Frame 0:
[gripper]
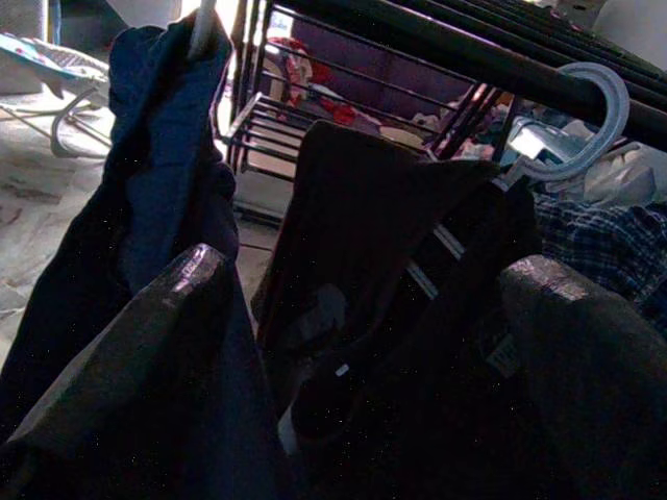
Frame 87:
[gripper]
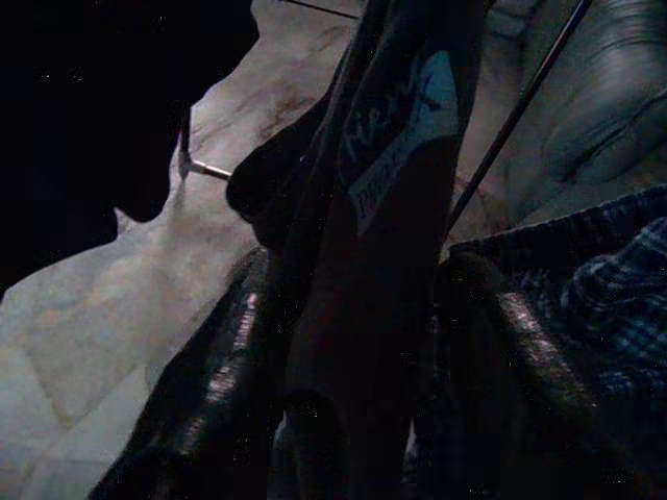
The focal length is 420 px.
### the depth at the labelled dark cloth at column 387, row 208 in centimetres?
around 9.0 centimetres

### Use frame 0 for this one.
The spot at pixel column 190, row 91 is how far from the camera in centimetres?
around 21.0 centimetres

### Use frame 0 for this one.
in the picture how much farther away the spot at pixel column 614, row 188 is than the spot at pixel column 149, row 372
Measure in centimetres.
around 73.9 centimetres

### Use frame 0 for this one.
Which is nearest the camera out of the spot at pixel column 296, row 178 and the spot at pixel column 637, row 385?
the spot at pixel column 637, row 385

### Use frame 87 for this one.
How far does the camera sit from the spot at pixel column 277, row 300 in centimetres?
around 8.2 centimetres

